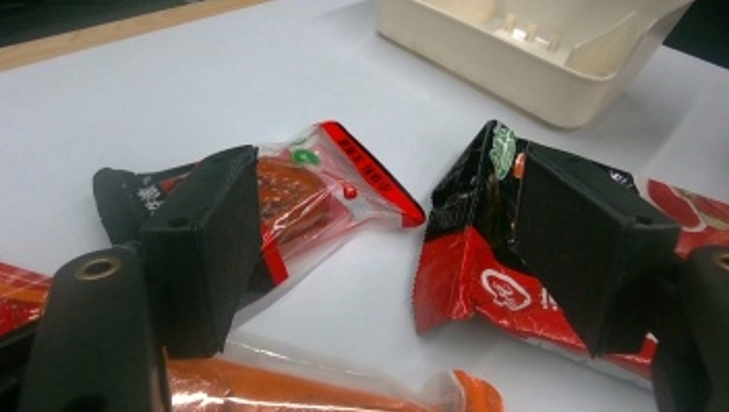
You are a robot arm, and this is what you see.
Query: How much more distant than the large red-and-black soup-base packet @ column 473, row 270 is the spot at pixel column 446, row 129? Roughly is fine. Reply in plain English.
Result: It's 12 cm farther away.
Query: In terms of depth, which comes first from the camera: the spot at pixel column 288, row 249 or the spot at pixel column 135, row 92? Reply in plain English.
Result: The spot at pixel column 288, row 249 is in front.
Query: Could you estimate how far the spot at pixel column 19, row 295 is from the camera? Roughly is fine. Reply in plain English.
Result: The camera is 20 cm from the spot at pixel column 19, row 295.
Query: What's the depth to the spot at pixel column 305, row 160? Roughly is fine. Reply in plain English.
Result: Looks like 26 cm.
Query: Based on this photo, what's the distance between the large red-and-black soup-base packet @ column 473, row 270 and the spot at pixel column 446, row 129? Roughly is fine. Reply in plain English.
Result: Best guess: 15 cm.
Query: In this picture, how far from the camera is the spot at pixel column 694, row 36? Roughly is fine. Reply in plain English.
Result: Roughly 51 cm.
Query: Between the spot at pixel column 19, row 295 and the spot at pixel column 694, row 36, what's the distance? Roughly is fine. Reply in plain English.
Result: Looks like 66 cm.
